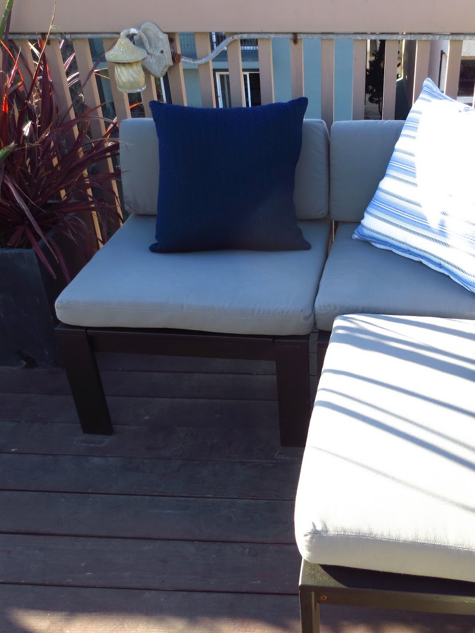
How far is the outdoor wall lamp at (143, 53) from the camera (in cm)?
219.5
